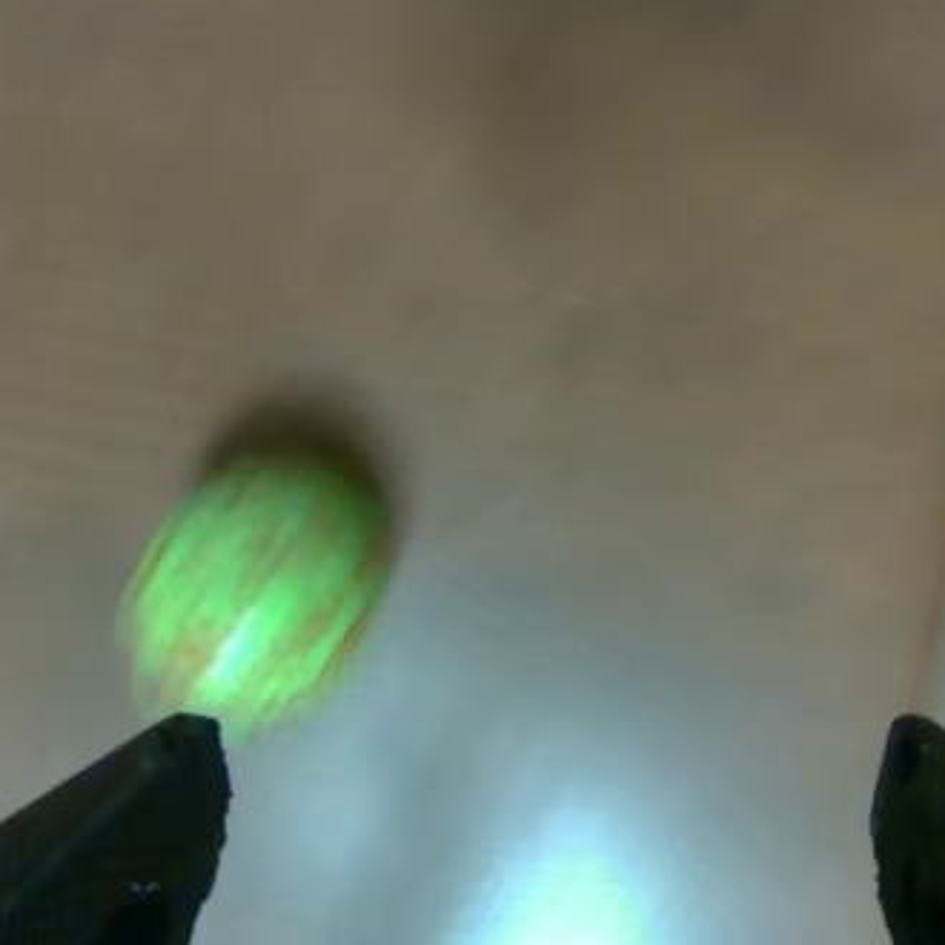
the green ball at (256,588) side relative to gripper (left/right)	left
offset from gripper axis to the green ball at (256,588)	6.8 centimetres to the left; 6.1 centimetres down
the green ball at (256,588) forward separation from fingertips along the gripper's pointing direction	11.7 centimetres
